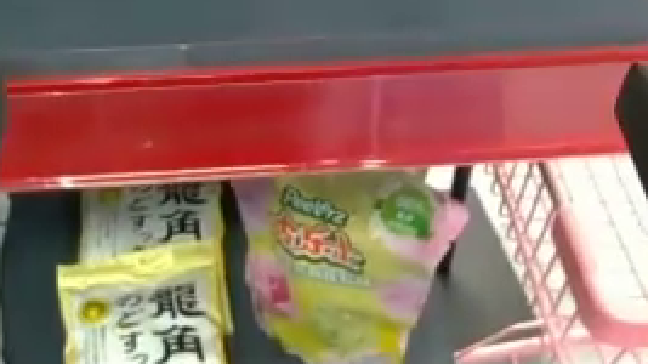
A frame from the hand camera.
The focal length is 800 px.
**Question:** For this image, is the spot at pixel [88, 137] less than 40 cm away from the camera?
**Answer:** Yep

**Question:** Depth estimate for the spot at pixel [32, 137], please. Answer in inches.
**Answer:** Around 11.4 in

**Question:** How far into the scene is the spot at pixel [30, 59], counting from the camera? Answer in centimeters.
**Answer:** Around 28.1 cm

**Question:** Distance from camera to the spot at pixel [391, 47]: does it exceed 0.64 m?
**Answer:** Nope

